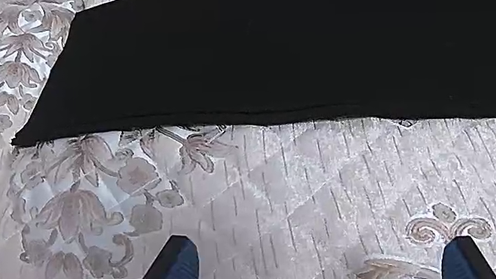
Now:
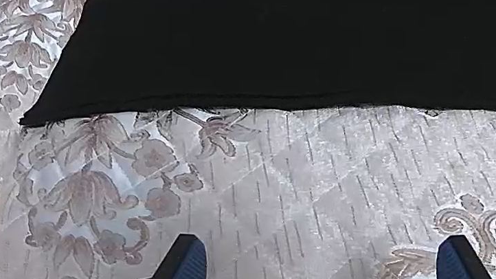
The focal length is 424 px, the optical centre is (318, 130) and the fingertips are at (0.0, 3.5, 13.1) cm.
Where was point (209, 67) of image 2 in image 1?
[192, 84]
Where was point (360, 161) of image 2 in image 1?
[333, 173]
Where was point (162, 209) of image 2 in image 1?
[145, 225]
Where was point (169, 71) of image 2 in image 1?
[153, 88]
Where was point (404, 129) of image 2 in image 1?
[377, 140]
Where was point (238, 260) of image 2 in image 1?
[216, 271]
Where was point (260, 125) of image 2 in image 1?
[237, 141]
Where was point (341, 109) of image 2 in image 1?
[316, 123]
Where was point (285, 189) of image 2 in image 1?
[261, 203]
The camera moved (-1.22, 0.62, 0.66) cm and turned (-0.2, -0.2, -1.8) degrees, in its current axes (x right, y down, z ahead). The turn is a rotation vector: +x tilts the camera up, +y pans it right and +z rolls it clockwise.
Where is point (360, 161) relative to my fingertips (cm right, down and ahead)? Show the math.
Match in image 1: (333, 173)
Lens distortion: small
Without the rotation = (333, 173) rotated by (0.2, 0.2, 1.8) degrees = (333, 172)
Disparity in x = 333 - 360 = -27 px
Pixels from centre = 333 - 318 = 15 px
Depth = (focal length * move right - pixels from centre * move ahead) / disparity = (424 * (-1.22) - 15 * 0.66) / (-27) = (-517.28 - 9.9) / (-27) = -527.18 / (-27) = 19.5 cm
Right of the camera = (x - centre x) * depth / focal length = (360 - 318) * 19.5 / 424 = 1.9 cm
Down from the camera = (y - centre y) * depth / focal length = (161 - 130) * 19.5 / 424 = 1.4 cm
From the fingertips = (right, down, depth) - fingertips = (1.9, 1.4, 19.5) - (0.0, 3.5, 13.1) = (1.9, -2.1, 6.4) cm
Between the fingers? no
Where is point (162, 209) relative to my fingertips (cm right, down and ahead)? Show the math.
Match in image 1: (145, 225)
Lens distortion: too large to triangulate
Depth ~ 18.0 cm
Right of the camera ~ -7.0 cm
Down from the camera ~ 3.6 cm
From the fingertips = (right, down, depth) - fingertips = (-7.0, 3.6, 18.0) - (0.0, 3.5, 13.1) = (-7.0, 0.1, 4.9) cm
Between the fingers? no
